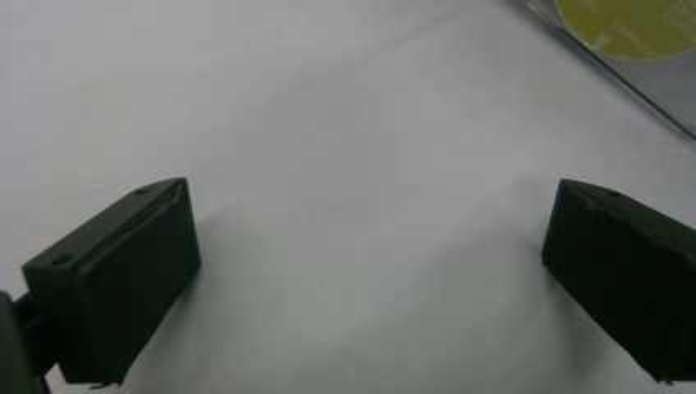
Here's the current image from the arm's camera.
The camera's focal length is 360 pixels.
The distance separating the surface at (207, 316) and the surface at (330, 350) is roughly 1.2 inches.
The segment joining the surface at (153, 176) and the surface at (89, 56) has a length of 2.3 inches.
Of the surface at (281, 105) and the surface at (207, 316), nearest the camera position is the surface at (207, 316).
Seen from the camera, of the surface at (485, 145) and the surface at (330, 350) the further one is the surface at (485, 145).
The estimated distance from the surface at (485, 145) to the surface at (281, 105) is 2.6 inches.
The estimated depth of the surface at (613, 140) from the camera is 4.5 inches.
